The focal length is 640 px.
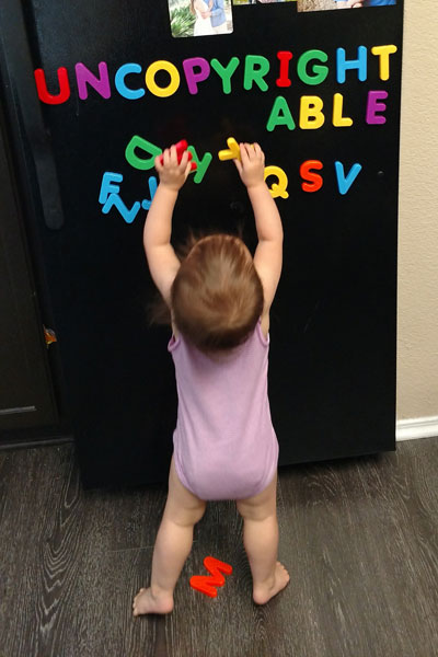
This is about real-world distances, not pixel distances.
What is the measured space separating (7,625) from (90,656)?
220mm

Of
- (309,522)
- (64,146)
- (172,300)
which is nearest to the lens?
(172,300)

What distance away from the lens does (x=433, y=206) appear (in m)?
1.63

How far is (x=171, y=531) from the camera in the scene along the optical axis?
1.39 metres

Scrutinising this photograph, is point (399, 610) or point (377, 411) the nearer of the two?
point (399, 610)

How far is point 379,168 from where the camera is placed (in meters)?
1.45

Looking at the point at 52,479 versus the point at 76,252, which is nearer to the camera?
the point at 76,252

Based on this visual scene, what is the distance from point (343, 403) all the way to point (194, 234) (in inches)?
24.2

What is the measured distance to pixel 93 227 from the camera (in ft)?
4.67

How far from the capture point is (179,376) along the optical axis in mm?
1260

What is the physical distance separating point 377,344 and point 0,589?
110 centimetres

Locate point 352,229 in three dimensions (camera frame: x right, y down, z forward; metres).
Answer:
(0.31, -0.23, 1.50)

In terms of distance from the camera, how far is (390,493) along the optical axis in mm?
1737

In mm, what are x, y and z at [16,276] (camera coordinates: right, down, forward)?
(-558, -144, 1770)

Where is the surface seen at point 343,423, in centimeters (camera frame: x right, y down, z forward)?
(34, 26, 173)

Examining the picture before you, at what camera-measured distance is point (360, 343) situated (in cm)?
163

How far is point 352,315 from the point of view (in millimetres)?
1590

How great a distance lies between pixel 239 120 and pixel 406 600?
1.12 m

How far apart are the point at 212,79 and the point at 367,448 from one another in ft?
3.45

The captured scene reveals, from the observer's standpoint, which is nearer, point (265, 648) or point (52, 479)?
point (265, 648)

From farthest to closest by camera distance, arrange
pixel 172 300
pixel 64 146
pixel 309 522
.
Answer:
pixel 309 522
pixel 64 146
pixel 172 300

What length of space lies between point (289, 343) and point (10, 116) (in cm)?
90

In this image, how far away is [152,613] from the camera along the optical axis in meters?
1.45
